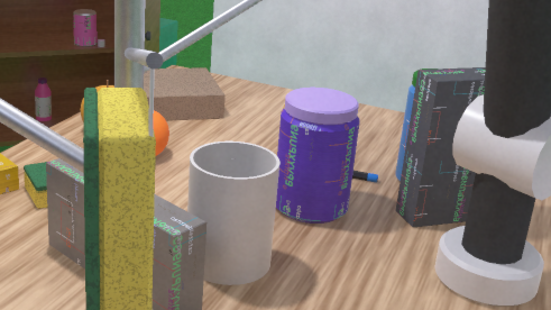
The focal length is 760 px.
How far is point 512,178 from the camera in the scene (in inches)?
26.03

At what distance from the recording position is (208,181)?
0.664 meters

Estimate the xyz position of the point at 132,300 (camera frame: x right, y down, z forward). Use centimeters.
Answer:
(-6.2, 6.3, 32.9)

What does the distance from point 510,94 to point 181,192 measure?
388 mm

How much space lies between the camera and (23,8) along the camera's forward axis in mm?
2570

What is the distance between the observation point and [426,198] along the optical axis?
82.0 centimetres

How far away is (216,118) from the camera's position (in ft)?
3.522

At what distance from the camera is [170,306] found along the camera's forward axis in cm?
62.6

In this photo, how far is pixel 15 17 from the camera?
8.435 ft

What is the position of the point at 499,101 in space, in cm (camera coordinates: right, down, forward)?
(18.9, -4.5, 64.4)

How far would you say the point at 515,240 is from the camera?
701 millimetres
